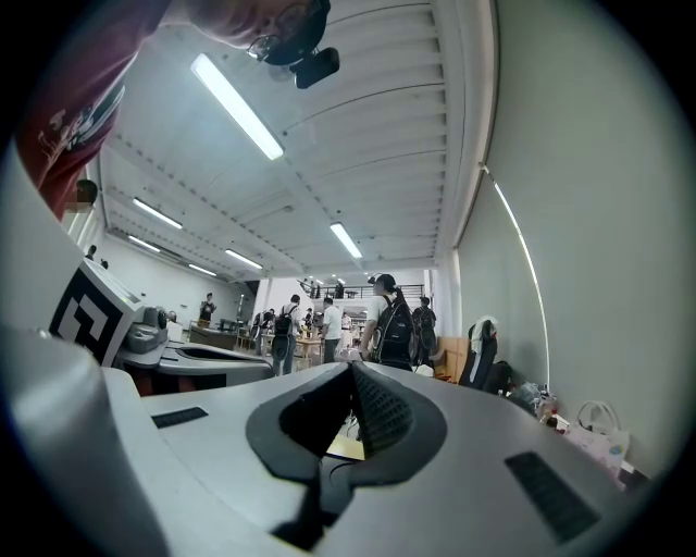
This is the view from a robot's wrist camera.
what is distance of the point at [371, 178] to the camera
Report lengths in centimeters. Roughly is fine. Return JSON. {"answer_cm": 215}
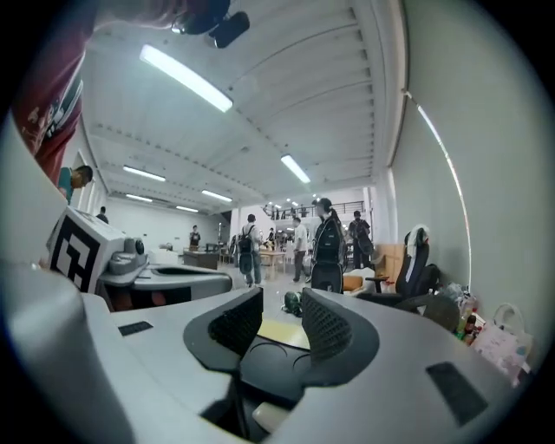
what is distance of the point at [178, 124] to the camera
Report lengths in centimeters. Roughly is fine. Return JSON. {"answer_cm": 175}
